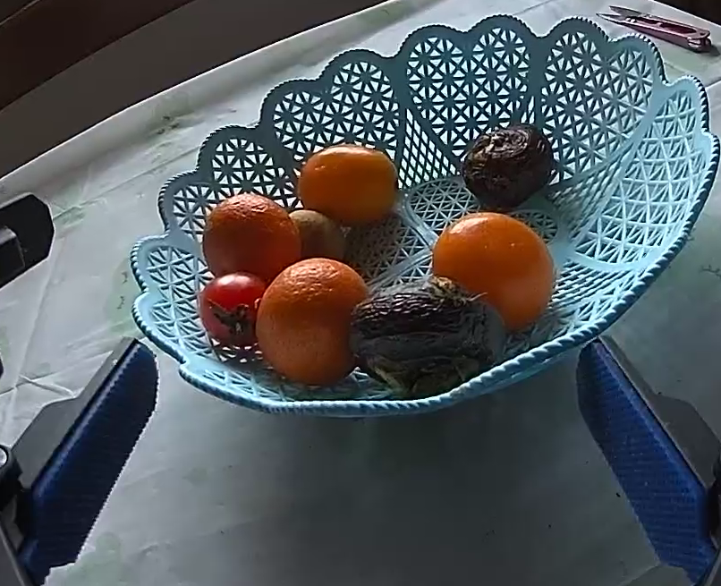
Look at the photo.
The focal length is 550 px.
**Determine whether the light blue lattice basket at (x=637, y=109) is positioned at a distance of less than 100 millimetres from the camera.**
Nope.

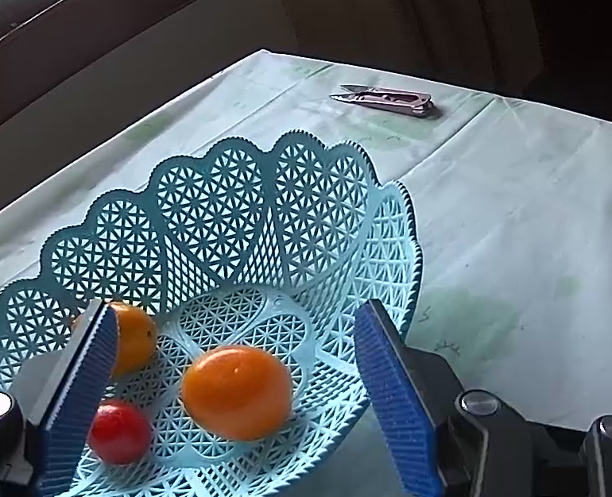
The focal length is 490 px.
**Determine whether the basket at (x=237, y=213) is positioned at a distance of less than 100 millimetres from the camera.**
Nope.

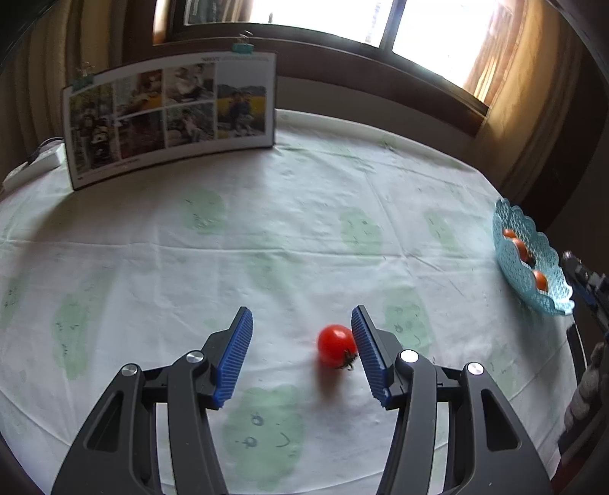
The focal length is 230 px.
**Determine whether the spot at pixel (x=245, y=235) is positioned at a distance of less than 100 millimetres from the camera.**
Nope.

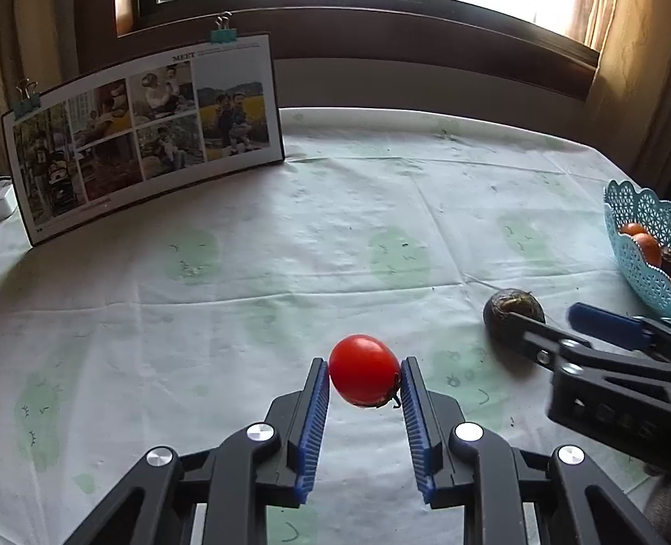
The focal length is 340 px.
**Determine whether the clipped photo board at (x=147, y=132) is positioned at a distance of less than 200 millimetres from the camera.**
Nope.

